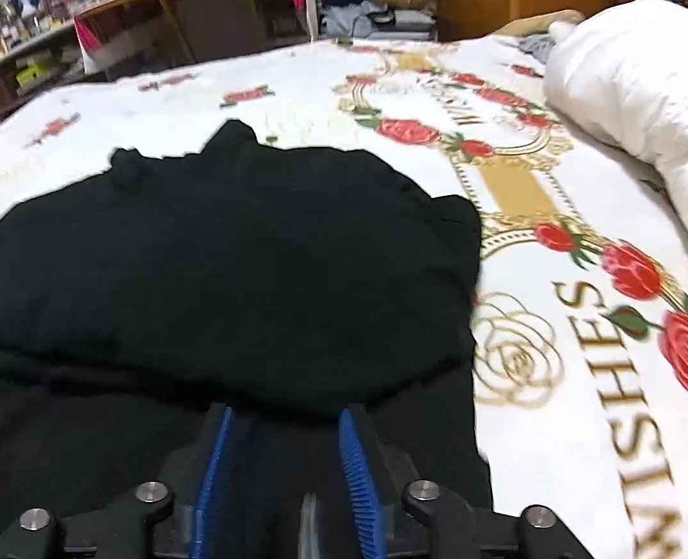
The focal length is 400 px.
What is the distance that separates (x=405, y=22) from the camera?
1309 mm

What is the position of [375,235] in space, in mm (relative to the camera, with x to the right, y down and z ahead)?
(20, -28, 253)

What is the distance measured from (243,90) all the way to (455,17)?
1.194 metres

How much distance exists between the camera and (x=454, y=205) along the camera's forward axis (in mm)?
301

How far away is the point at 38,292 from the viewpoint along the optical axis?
0.699 feet

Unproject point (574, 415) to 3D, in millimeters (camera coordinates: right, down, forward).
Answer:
(168, 90, 235)

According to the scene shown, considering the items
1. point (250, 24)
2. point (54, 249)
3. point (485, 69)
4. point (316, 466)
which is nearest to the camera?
point (316, 466)

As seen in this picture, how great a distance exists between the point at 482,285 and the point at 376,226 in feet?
0.417

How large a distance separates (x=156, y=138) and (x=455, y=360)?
584mm

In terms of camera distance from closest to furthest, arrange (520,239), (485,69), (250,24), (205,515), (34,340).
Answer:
(205,515), (34,340), (520,239), (485,69), (250,24)

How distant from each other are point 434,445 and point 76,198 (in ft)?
1.445

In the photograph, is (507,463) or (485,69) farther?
(485,69)

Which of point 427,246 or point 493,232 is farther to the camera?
point 493,232

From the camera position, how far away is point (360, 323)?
218 millimetres

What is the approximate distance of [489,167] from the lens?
0.471 m

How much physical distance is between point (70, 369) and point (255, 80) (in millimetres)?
752

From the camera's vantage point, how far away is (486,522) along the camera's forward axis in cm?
6.6

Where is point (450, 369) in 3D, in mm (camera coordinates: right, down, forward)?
(65, 52, 228)

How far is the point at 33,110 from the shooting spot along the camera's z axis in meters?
0.821

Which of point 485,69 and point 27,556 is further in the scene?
point 485,69

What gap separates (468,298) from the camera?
10.00 inches

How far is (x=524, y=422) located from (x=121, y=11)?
176.5 centimetres

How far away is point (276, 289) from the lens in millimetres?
222
